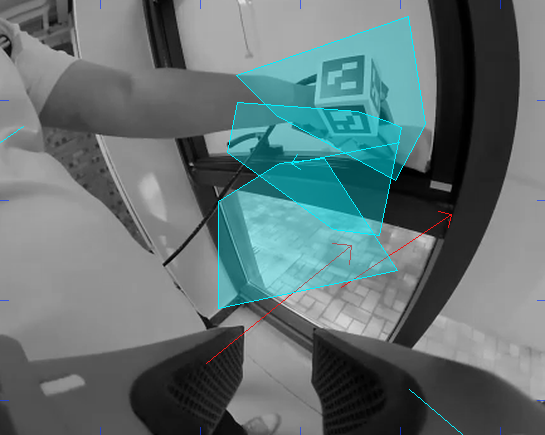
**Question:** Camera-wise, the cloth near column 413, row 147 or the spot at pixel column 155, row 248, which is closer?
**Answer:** cloth near column 413, row 147

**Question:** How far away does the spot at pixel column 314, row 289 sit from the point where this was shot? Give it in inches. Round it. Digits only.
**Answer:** 47

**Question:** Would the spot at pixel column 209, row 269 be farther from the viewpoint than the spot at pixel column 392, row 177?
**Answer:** yes

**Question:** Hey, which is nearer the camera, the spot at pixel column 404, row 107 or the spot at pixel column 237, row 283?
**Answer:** spot at pixel column 404, row 107

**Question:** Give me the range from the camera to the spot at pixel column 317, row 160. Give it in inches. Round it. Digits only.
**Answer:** 15

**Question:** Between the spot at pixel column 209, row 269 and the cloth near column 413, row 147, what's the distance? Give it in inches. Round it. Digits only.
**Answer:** 38

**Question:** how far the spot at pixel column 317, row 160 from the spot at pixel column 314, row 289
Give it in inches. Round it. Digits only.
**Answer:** 41

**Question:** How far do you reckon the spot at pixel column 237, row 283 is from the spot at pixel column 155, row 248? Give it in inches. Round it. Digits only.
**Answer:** 20

